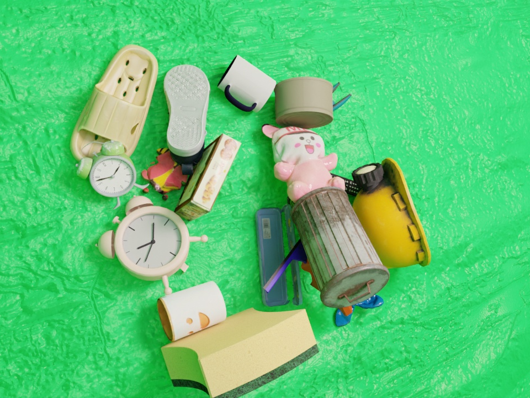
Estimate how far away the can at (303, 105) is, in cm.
108.7
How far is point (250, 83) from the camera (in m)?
1.01
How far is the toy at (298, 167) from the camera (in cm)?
105.7
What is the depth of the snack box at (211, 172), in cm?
95.7
